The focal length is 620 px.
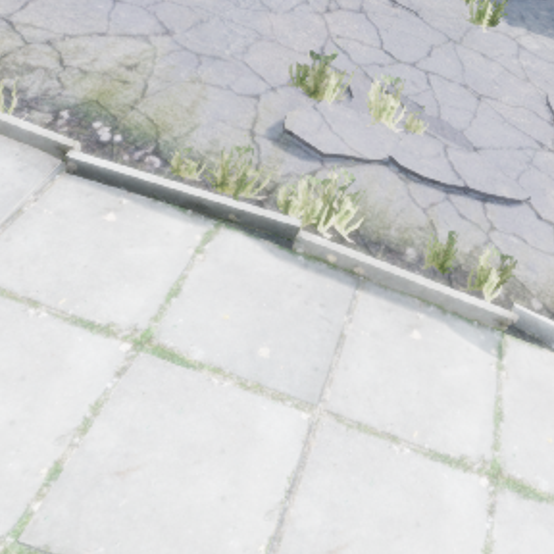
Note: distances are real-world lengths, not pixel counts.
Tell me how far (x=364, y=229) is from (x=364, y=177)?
1.85ft

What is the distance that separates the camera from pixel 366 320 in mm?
3841

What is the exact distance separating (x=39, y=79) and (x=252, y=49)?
1.82 m

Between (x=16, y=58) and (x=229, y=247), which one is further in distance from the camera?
(x=16, y=58)

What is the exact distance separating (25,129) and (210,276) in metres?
1.51

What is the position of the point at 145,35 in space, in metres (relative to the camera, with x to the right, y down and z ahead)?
(-1.10, -2.08, 5.28)

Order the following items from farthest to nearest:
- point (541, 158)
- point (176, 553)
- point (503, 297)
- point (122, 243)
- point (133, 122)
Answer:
point (541, 158) → point (133, 122) → point (503, 297) → point (122, 243) → point (176, 553)

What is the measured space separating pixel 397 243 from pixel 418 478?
1633 mm

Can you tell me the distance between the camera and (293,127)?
472 cm

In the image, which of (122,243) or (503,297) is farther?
(503,297)

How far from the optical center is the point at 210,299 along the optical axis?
3.73m

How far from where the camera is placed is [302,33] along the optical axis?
19.3 feet

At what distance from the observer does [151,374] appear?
3385 mm

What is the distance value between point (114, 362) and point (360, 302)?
4.72ft

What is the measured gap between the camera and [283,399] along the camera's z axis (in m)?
3.43

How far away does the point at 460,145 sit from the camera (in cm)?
524

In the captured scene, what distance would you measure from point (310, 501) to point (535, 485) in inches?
49.3

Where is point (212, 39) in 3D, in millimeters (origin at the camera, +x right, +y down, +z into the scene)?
(-566, -2153, 5469)

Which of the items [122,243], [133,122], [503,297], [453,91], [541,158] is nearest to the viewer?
[122,243]

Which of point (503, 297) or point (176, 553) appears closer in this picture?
point (176, 553)

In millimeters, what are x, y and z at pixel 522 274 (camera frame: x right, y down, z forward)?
(1817, -23, 4358)

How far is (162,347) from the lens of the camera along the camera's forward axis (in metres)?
3.50

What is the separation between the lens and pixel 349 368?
3.61 metres
